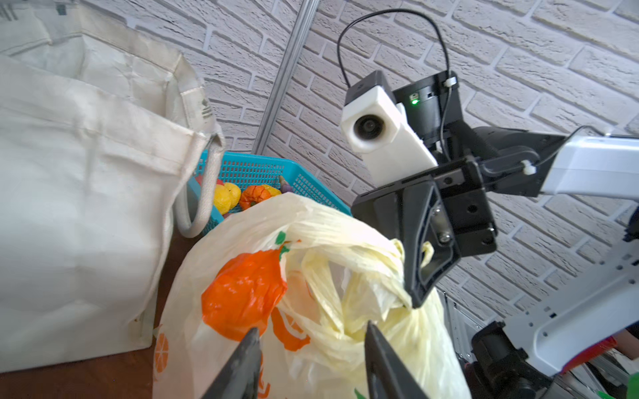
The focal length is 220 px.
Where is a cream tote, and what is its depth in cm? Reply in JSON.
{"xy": [70, 173], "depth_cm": 15.4}
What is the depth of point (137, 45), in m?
0.319
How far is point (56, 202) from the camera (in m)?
0.157
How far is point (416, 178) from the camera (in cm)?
18.3
